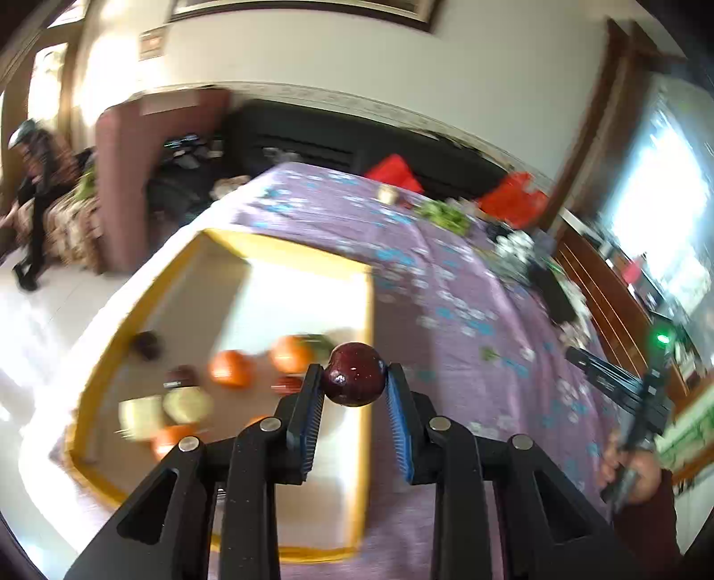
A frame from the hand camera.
The z-distance from the camera to point column 296, row 304 is 31.5 cm.
The range offset of point column 492, row 148 beyond point column 372, row 389 is 133.5 cm.
In the real scene, the dark red round fruit at column 355, row 374 and point column 220, row 267 are separated by 28.2 cm, point to point.
The dark red round fruit at column 355, row 374 lies at roughly 10.6 cm from the camera.
Looking through the camera, point column 267, row 354 is about 25.6 cm away.
Of point column 220, row 267 and point column 130, row 227, the one farther from the camera is point column 130, row 227.
In camera coordinates, point column 146, row 383 has a depth of 18.7 cm.
